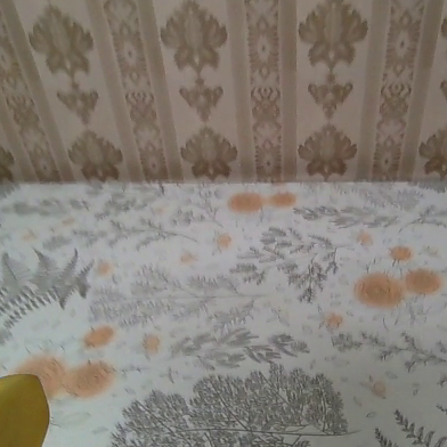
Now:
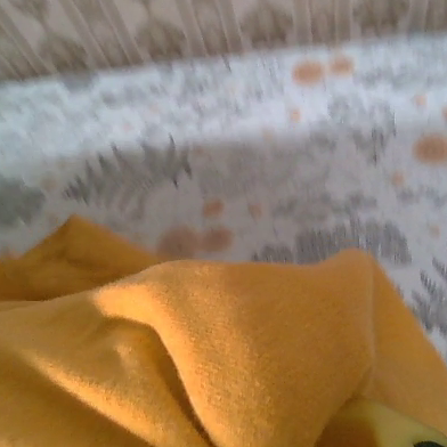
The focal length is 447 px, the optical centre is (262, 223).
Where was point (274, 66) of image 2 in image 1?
[210, 193]
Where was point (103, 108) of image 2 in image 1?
[10, 216]
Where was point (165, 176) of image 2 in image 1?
[53, 292]
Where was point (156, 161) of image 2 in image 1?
[49, 274]
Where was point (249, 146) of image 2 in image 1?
[163, 269]
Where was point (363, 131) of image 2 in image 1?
[298, 263]
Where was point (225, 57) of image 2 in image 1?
[162, 182]
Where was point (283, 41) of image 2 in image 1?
[226, 175]
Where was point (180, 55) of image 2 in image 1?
[116, 177]
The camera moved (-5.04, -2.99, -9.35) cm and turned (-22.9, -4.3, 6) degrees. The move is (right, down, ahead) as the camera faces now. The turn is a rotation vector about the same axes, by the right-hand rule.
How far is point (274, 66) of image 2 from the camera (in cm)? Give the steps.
Same point in image 1: (210, 193)
Lens distortion: small
Without the rotation = (210, 193) rotated by (22.9, 4.3, -6) degrees = (227, 4)
Shift in y = 4 - 66 = -62 px
Pixels from centre = 4 - 223 = -219 px
Depth = (focal length * move down - pixels from centre * move ahead) / shift = (447 * (-2.99) - (-219) * (-9.35)) / (-62) = (-1336.53 - 2047.65) / (-62) = -3384.18 / (-62) = 54.6 cm
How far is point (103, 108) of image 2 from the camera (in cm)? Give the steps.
Same point in image 1: (10, 216)
Lens distortion: small
Without the rotation = (10, 216) rotated by (22.9, 4.3, -6) degrees = (26, 58)
Shift in x = 26 - 103 = -77 px
Pixels from centre = 26 - 262 = -236 px
Depth = (focal length * move right - pixels from centre * move ahead) / shift = (447 * (-5.04) - (-236) * (-9.35)) / (-77) = (-2252.88 - 2206.6) / (-77) = -4459.48 / (-77) = 57.9 cm
